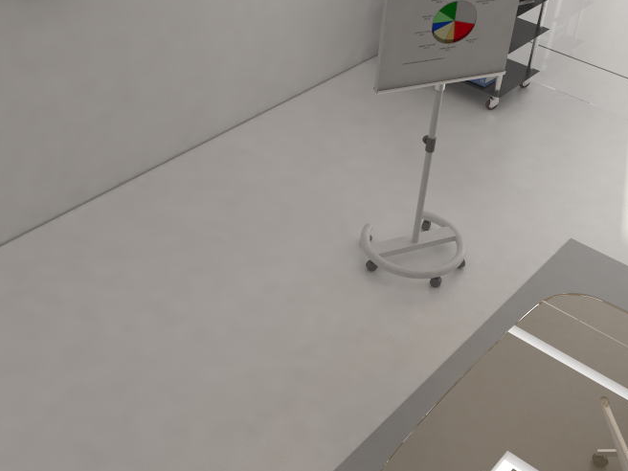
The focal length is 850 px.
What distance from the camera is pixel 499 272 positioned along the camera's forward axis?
4.38 meters

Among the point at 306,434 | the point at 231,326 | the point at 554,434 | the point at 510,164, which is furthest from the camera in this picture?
the point at 510,164

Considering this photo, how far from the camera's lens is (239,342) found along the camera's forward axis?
389 centimetres

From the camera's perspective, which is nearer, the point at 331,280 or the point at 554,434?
the point at 554,434

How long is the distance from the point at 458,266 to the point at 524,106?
6.46ft

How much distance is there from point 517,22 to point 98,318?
11.6ft

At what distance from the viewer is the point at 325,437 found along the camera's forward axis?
350cm

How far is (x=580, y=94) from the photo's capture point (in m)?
5.88

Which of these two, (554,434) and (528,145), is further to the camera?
(528,145)

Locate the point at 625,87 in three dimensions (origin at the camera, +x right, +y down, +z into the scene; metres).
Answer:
(2.10, -1.00, 5.63)

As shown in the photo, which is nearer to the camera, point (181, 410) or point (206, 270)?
point (181, 410)

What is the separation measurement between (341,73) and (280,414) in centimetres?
309

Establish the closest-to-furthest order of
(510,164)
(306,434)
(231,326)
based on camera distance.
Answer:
(306,434) → (231,326) → (510,164)

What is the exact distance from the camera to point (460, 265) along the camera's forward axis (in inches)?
172

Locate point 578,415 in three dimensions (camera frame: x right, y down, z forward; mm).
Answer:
(844, 574, 2717)

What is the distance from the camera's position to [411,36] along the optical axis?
11.7ft

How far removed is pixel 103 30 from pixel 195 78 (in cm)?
77

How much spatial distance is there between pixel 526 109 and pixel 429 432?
3.61 metres

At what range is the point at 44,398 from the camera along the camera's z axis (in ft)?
11.7

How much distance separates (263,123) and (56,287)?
186 centimetres

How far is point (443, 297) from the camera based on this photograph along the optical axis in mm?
4206

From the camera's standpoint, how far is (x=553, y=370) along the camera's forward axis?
2864 mm

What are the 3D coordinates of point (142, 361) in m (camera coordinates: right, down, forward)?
(-0.75, 0.55, 3.77)
